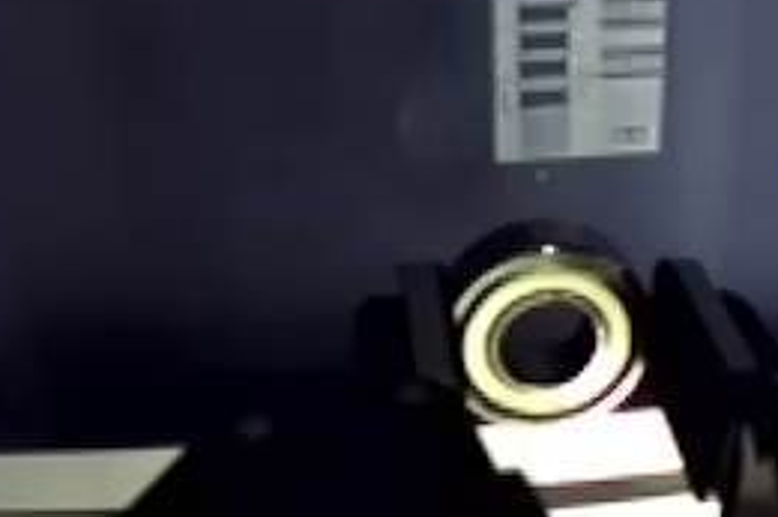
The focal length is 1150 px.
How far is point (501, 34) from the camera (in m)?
0.23
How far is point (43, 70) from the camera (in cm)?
22.7
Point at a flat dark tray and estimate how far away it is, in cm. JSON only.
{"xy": [198, 129], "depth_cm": 23.4}
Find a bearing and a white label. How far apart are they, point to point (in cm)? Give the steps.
Bearing: pixel (549, 342), depth ≈ 18.4 cm
White label: pixel (584, 43), depth ≈ 22.9 cm
Offset in the image plane ≈ 5.7 cm
Depth offset = 22.9 − 18.4 = 4.5 cm
Total distance = √(offset in the image plane² + depth offset²) = √(5.7² + 4.5²) = 7.3 cm
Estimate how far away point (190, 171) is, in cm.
23.8
